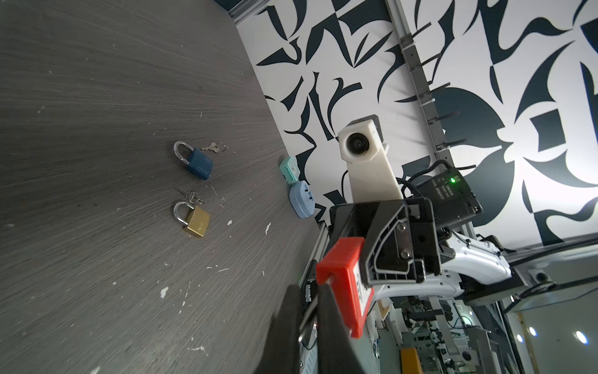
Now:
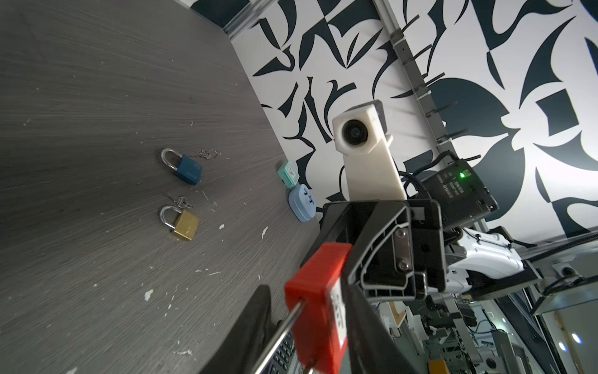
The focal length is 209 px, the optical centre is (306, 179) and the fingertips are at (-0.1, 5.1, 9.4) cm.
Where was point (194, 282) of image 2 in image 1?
[205, 279]
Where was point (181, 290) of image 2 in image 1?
[194, 286]
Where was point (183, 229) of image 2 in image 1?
[196, 226]
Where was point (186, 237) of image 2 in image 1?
[198, 234]
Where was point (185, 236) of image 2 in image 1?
[197, 232]
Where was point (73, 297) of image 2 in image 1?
[94, 296]
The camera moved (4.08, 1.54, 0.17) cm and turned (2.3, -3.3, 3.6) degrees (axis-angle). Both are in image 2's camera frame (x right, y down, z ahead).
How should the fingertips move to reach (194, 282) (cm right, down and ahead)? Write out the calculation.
Match in image 1: (205, 279)
Lens distortion: small
Corrected for the turn = (205, 279) rotated by (-2.3, 3.3, -3.6) degrees = (224, 293)
Parallax in x = 224 - 194 = 30 px
Pixels from centre = 224 - 306 = -82 px
Depth = (focal length · move right - pixels from centre · move ahead) / parallax = (209 · 4.08 - (-82) · 0.17) / 30 = (852.72 - (-13.94)) / 30 = 866.66 / 30 = 28.9 cm
Right of the camera ≈ -15.5 cm
Down from the camera ≈ 13.5 cm
From the fingertips = (right, down, depth) - fingertips = (-15.5, 13.5, 28.9) - (-0.1, 5.1, 9.4) = (-15.4, 8.4, 19.5) cm
Would the fingertips close on that exact spot? no
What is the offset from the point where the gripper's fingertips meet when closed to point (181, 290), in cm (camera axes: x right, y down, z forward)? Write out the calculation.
Match in image 1: (194, 286)
Lens distortion: small
Corrected for the turn = (194, 286) rotated by (-2.3, 3.3, -3.6) degrees = (214, 300)
Parallax in x = 214 - 181 = 33 px
Pixels from centre = 214 - 306 = -92 px
Depth = (focal length · move right - pixels from centre · move ahead) / parallax = (209 · 4.08 - (-92) · 0.17) / 33 = (852.72 - (-15.64)) / 33 = 868.36 / 33 = 26.3 cm
Right of the camera ≈ -15.7 cm
Down from the camera ≈ 13.1 cm
From the fingertips = (right, down, depth) - fingertips = (-15.7, 13.1, 26.3) - (-0.1, 5.1, 9.4) = (-15.6, 8.0, 16.9) cm
Would the fingertips close on that exact spot? no
